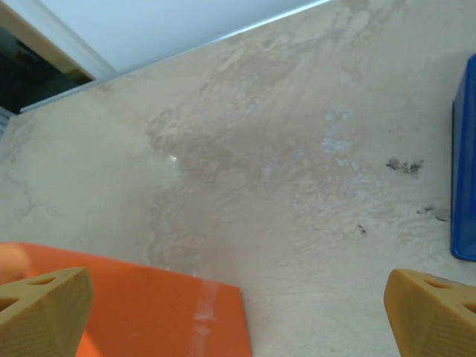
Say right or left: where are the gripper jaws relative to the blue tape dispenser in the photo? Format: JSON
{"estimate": "left"}

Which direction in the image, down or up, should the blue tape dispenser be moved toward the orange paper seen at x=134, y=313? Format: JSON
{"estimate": "down"}

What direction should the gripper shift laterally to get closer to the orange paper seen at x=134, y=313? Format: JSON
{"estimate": "left"}

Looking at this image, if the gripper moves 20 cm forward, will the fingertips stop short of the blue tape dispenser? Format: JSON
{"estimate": false}

